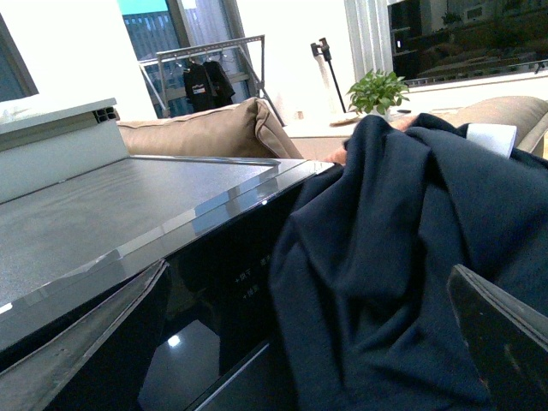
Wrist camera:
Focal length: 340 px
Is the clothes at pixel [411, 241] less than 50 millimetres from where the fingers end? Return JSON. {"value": false}
